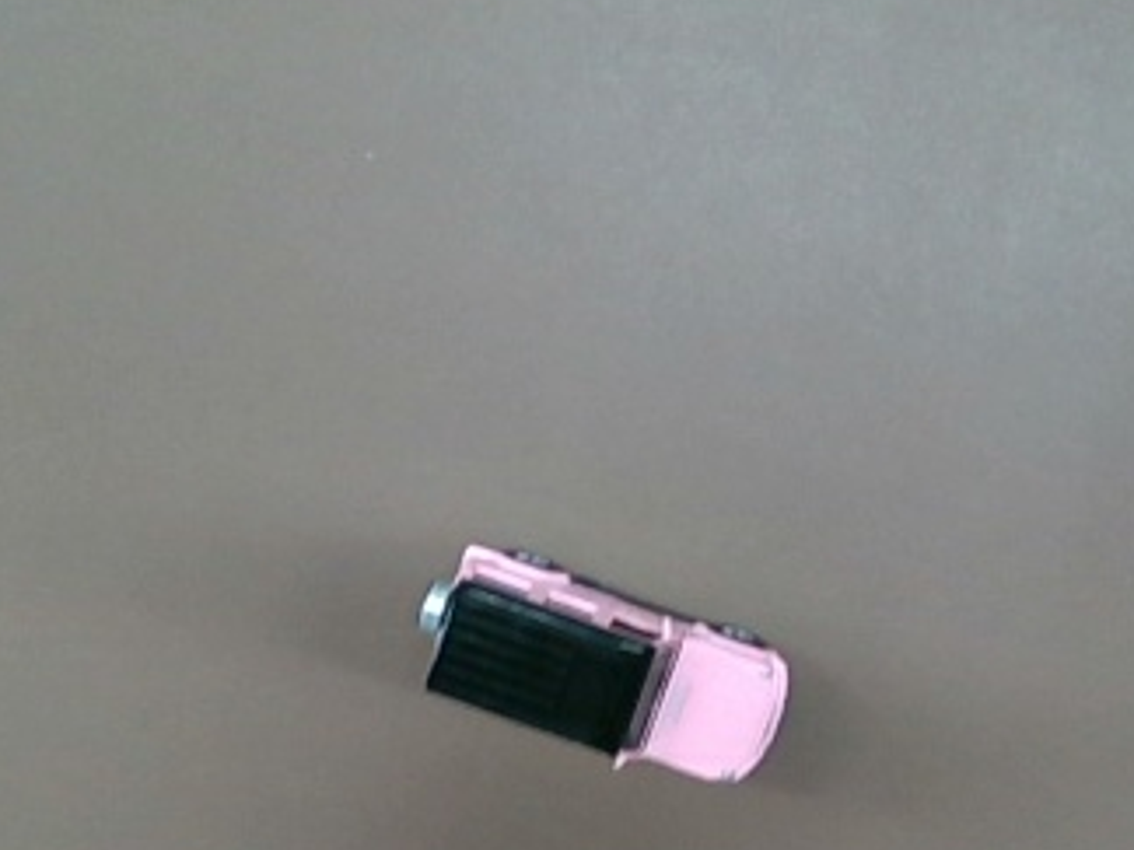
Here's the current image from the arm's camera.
<question>Before I do anything, I need to know how wide the pink jeep toy @ <544, 648> is.</question>
<answer>5.2 centimeters</answer>
<question>At what distance from the camera does the pink jeep toy @ <544, 648> appear?</question>
<answer>45.8 centimeters</answer>
<question>Give the true size of the pink jeep toy @ <544, 648> along its longest axis.</question>
<answer>13.0 centimeters</answer>
